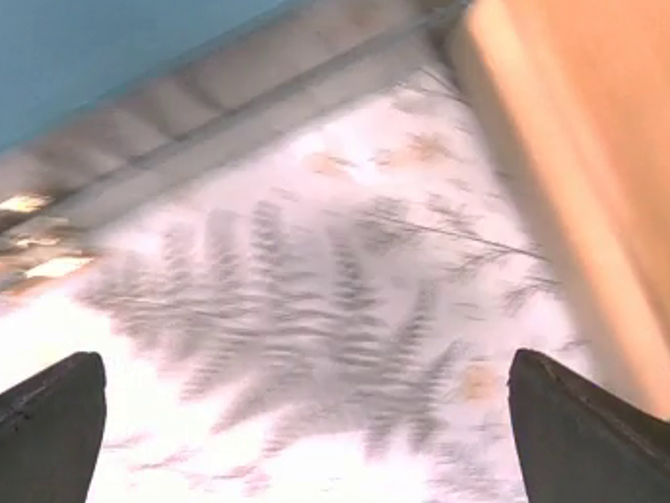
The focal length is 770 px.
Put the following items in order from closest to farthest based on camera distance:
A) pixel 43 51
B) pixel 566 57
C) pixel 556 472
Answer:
1. pixel 556 472
2. pixel 43 51
3. pixel 566 57

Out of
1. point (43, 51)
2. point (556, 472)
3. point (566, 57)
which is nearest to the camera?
point (556, 472)

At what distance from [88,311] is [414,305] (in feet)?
0.445

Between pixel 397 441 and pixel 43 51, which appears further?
pixel 397 441

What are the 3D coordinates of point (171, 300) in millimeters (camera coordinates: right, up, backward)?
(-68, -20, -315)

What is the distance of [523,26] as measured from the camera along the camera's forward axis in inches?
10.25

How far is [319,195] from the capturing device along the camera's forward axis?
0.312 meters

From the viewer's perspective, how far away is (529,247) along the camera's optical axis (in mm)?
310

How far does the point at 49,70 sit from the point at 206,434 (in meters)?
0.199

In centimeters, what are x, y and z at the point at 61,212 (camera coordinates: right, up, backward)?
(-9.3, 1.3, -25.5)

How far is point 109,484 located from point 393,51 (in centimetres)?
21.1

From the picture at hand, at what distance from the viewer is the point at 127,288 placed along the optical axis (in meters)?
0.315

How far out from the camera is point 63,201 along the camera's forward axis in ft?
0.781

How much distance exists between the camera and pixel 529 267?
310 millimetres

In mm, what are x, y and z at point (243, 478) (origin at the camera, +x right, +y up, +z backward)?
(-38, -95, -317)

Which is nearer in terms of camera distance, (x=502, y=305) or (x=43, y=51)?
(x=43, y=51)

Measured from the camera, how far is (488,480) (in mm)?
313

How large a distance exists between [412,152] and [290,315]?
8.3 cm

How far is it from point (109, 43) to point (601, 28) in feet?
0.710

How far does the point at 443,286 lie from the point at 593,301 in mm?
63

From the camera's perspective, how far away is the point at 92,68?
0.151m

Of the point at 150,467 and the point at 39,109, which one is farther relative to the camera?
the point at 150,467

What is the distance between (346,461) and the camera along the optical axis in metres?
0.315
